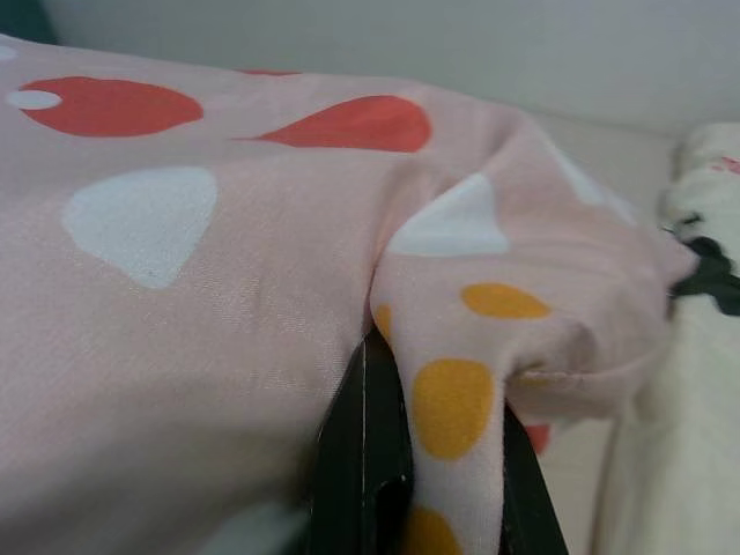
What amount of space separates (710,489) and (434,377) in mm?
362

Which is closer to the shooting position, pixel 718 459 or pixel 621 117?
pixel 718 459

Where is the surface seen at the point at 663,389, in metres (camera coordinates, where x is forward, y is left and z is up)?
(0.374, -0.235, -0.099)

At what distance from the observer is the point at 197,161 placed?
0.100m

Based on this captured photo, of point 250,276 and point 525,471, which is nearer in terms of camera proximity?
point 525,471

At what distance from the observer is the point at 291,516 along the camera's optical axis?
0.247ft

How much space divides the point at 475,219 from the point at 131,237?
0.258 ft

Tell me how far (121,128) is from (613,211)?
0.469 ft

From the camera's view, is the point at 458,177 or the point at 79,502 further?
the point at 458,177

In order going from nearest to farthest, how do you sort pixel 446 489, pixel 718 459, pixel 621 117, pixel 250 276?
pixel 446 489 < pixel 250 276 < pixel 718 459 < pixel 621 117

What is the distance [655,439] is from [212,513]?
14.60 inches

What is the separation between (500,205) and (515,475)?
0.263 feet

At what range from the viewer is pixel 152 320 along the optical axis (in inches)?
3.04

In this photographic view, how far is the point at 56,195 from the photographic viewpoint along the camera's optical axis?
8.4cm

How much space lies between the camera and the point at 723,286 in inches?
17.86

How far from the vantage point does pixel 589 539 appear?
32.8 centimetres

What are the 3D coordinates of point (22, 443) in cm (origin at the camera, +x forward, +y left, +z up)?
(6.3, 4.9, -2.4)

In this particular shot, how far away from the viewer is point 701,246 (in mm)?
499

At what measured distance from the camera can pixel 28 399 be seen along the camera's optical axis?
0.214 ft

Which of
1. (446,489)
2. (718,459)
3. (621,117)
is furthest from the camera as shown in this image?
(621,117)

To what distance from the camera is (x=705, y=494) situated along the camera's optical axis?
315 mm

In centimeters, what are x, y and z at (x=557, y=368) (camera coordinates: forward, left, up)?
(7.8, -3.1, -1.7)

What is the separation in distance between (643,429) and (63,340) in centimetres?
40.5
